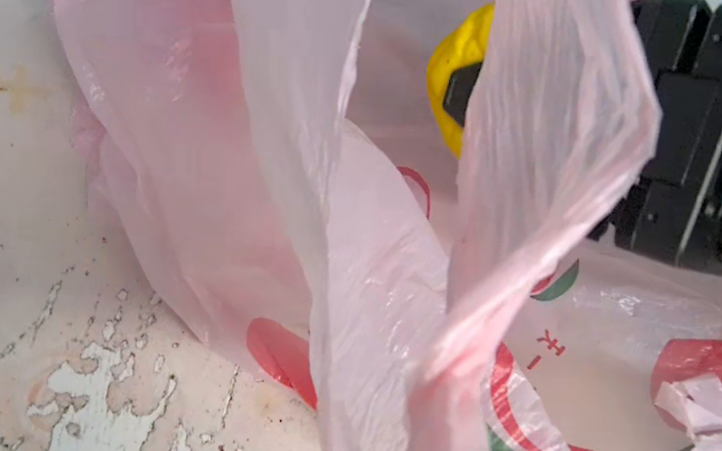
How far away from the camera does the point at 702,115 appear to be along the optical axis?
156 mm

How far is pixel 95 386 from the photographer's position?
9.85 inches

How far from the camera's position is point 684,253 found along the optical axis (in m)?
0.163

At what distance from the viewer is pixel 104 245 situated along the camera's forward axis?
0.275m

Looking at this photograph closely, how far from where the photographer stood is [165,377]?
0.865 feet

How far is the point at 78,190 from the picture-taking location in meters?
0.280
